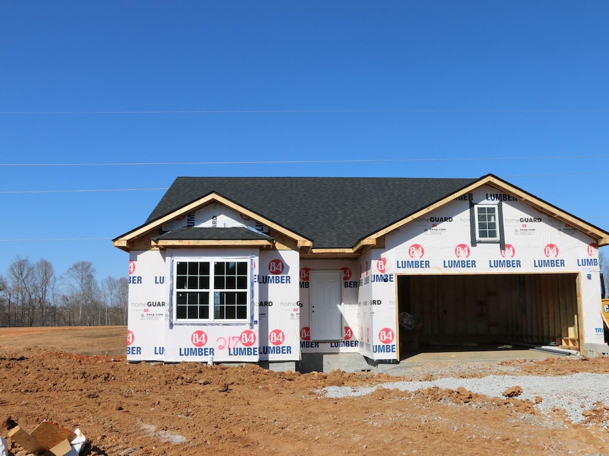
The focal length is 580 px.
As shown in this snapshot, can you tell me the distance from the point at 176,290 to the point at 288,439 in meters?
7.69

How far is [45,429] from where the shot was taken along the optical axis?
259 inches

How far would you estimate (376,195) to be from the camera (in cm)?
2167

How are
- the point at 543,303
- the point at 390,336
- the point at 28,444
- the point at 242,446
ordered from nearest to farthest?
the point at 28,444, the point at 242,446, the point at 390,336, the point at 543,303

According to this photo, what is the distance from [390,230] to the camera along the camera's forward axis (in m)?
16.0

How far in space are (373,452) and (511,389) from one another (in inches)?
153

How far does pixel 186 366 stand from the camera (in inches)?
571

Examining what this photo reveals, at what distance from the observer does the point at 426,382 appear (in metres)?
12.5

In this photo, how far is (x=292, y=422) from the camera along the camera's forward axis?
30.6 ft

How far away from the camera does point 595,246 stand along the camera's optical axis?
1677 cm

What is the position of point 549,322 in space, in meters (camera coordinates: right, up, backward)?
(8.27, -3.18, -19.53)

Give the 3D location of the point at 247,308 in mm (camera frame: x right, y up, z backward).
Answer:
(-1507, -2104, -15246)

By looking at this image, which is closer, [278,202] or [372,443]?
[372,443]

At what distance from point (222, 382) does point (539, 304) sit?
12.3m

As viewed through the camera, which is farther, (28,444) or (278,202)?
(278,202)

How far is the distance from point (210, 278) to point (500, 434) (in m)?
8.92

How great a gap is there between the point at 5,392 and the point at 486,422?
332 inches

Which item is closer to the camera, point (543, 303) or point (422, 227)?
point (422, 227)

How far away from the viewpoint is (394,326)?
16.1 m

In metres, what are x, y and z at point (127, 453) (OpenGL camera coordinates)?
(-2.22, -2.83, -7.29)

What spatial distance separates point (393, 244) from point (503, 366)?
4379 millimetres

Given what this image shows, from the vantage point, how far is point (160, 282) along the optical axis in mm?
15772

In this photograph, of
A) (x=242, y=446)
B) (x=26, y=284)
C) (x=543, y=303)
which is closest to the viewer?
(x=242, y=446)
